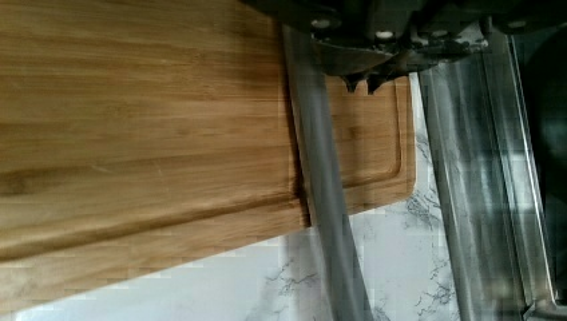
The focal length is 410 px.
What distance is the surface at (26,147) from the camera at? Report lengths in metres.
about 0.129 meters
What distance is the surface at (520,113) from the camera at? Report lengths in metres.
about 0.300 meters
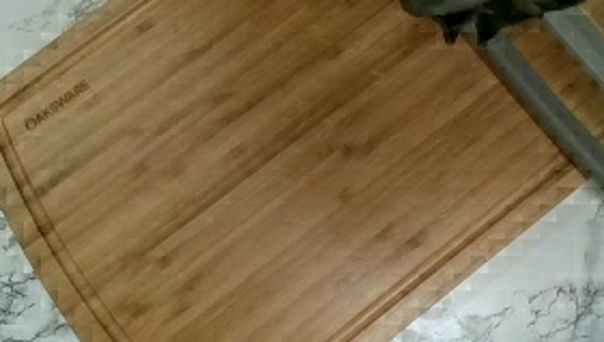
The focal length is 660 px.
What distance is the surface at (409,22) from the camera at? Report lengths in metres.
about 0.435 meters
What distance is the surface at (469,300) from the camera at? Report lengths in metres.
about 0.421 meters
